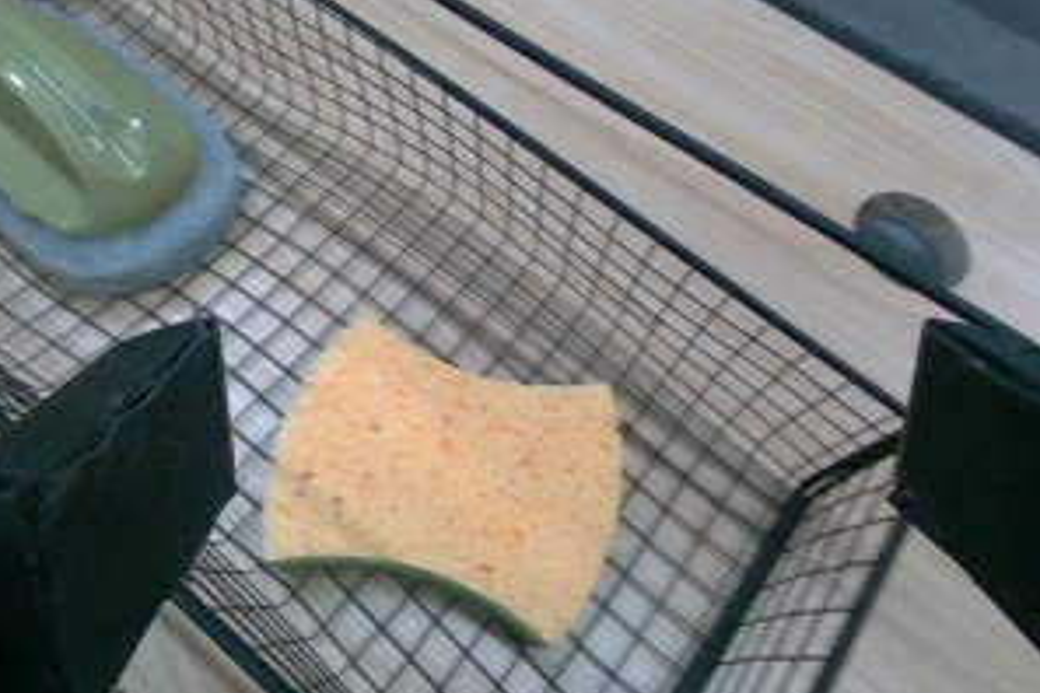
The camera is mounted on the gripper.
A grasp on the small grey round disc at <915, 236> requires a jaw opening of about 0.050 m.
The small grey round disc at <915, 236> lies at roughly 0.317 m from the camera.
